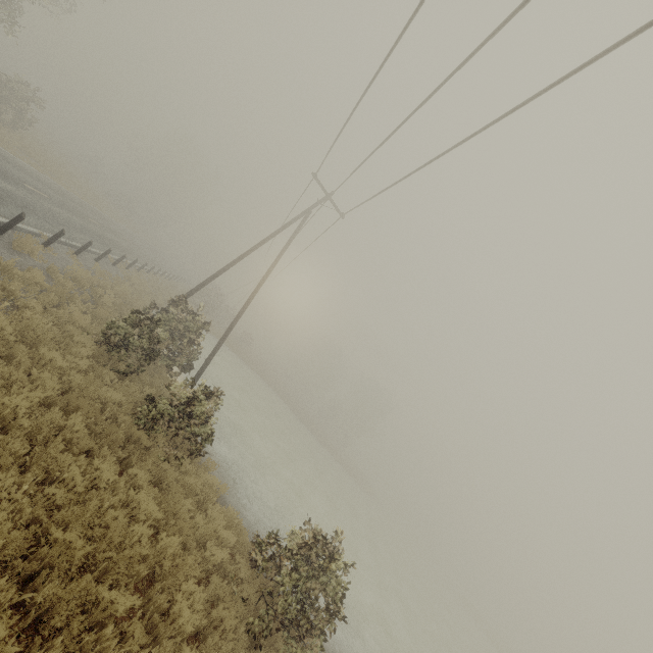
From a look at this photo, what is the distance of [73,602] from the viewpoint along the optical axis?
424 cm

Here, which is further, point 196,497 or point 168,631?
point 196,497

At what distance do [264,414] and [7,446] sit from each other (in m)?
24.2

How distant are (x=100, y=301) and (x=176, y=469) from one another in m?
9.10

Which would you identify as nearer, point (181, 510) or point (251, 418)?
point (181, 510)

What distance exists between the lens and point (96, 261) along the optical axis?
58.9 feet

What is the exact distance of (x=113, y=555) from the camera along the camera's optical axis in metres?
5.37

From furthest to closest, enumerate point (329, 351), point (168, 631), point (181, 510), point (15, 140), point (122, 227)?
point (329, 351), point (122, 227), point (15, 140), point (181, 510), point (168, 631)

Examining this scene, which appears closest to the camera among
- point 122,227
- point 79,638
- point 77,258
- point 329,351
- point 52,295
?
point 79,638

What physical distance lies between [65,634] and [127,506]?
9.56ft

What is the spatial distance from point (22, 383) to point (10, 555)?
375cm

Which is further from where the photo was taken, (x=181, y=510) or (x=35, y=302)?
(x=35, y=302)

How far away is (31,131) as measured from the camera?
3139 cm

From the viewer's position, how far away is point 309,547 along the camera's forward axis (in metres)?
7.16

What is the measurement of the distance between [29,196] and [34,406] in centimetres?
1498

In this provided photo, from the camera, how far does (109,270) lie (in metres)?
18.9

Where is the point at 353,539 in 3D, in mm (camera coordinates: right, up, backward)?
(1898, -14935, -22922)

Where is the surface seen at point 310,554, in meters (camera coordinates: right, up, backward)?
(-0.35, -5.00, -7.16)

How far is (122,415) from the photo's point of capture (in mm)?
8305

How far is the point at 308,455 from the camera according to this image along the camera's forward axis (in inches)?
1273
